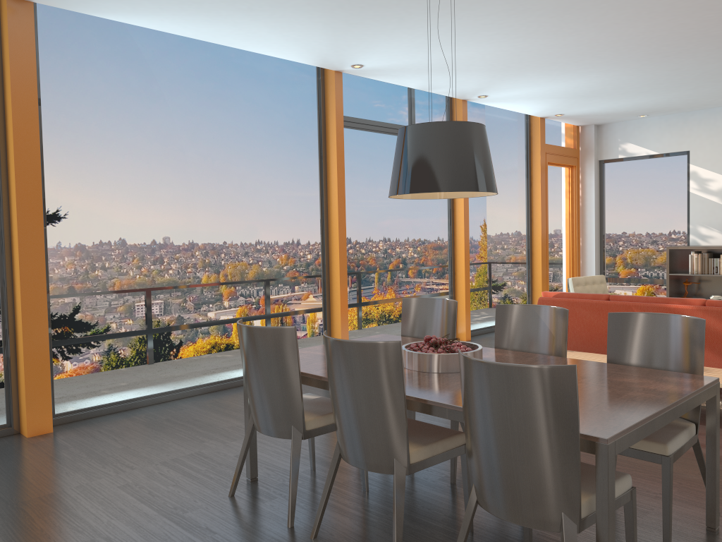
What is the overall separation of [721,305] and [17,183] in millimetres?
5298

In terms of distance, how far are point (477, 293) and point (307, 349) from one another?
526cm

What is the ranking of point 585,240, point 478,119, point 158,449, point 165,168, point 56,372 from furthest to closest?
1. point 585,240
2. point 478,119
3. point 165,168
4. point 56,372
5. point 158,449

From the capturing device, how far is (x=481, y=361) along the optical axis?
2.13 meters

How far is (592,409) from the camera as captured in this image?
7.91 feet

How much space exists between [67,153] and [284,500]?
3.23 m

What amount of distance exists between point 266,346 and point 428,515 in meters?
1.17

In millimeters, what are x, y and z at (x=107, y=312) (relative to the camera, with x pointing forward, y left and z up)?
(5124, 2077, -389)

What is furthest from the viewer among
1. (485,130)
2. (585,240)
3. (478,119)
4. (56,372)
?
(585,240)

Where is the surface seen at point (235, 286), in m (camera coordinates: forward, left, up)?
(5.98, 1.20, -0.20)

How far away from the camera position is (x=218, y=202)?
583cm

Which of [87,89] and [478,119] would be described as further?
[478,119]

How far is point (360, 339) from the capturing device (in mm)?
4186

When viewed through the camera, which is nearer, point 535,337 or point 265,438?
point 535,337

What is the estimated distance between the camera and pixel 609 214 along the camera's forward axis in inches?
406

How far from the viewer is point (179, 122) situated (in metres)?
5.54

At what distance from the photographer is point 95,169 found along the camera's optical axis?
5037mm

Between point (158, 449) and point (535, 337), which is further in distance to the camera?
point (158, 449)

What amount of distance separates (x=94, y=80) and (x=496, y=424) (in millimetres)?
4381

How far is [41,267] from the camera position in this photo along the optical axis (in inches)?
181

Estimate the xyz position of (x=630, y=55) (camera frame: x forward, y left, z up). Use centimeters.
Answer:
(624, -269, 210)

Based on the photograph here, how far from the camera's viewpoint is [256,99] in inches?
240

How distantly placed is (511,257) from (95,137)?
620 cm
